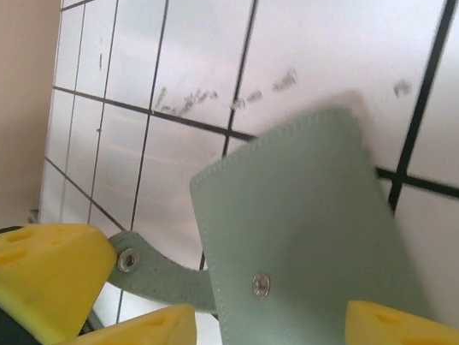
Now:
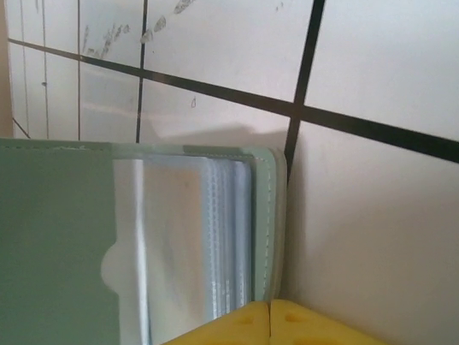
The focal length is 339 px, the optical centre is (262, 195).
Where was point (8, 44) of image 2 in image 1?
[53, 91]
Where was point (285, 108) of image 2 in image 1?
[388, 174]
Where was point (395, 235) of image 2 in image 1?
out of view
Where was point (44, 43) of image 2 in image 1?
[104, 95]
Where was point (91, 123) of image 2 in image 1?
[158, 170]
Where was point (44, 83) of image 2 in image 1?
[98, 129]
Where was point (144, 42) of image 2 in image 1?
[234, 108]
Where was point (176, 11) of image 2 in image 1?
[275, 89]
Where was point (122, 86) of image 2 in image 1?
[203, 142]
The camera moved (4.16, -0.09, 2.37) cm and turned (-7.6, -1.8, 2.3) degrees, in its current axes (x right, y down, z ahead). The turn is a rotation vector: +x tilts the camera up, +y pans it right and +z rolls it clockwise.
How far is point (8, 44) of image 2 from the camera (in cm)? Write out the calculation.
Same point in image 1: (53, 91)
Lens distortion: small
Without the rotation = (53, 91) rotated by (7.6, 1.8, -2.3) degrees = (53, 51)
Disparity in x = 53 - 8 = 45 px
Pixels from centre = 53 - 262 = -209 px
Depth = (focal length * move right - pixels from centre * move ahead) / disparity = (339 * 4.16 - (-209) * 2.37) / 45 = (1410.24 - (-495.33)) / 45 = 1905.57 / 45 = 42.3 cm
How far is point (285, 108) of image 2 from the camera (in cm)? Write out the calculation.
Same point in image 1: (388, 174)
Lens distortion: small
Without the rotation = (388, 174) rotated by (7.6, 1.8, -2.3) degrees = (401, 122)
Disparity in x = 401 - 285 = 116 px
Pixels from centre = 401 - 262 = 139 px
Depth = (focal length * move right - pixels from centre * move ahead) / disparity = (339 * 4.16 - 139 * 2.37) / 116 = (1410.24 - 329.43) / 116 = 1080.81 / 116 = 9.3 cm
